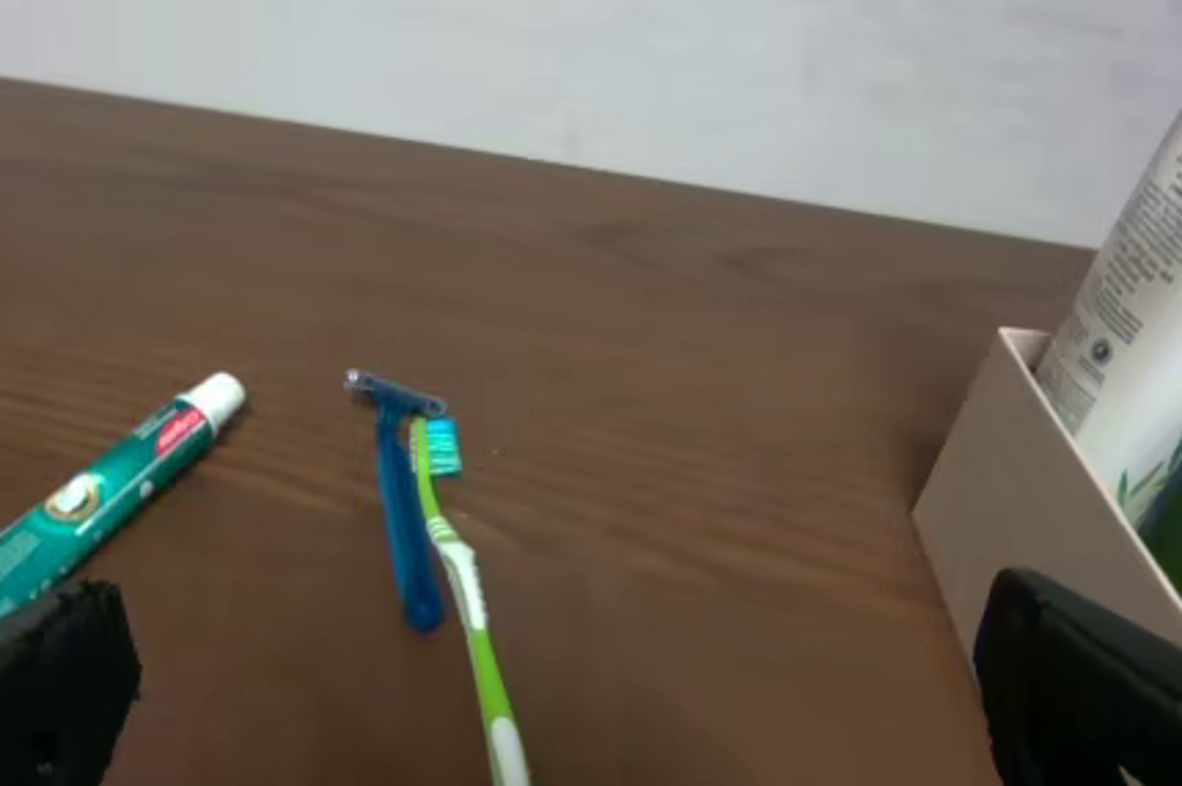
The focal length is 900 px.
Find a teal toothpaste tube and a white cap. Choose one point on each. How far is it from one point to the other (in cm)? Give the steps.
Teal toothpaste tube: at (37, 551), depth ~ 28.2 cm
White cap: at (218, 394), depth ~ 34.6 cm
Difference across the image ~ 5.6 cm
Depth difference = 34.6 - 28.2 = 6.4 cm
Straight-line distance = sqrt(difference across the image**2 + depth difference**2) = sqrt(5.6**2 + 6.4**2) = 8.5 cm
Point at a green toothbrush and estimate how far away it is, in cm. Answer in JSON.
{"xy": [432, 430], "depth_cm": 35.9}
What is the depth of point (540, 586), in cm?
31.0
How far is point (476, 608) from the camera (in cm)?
28.7
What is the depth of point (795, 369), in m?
0.439
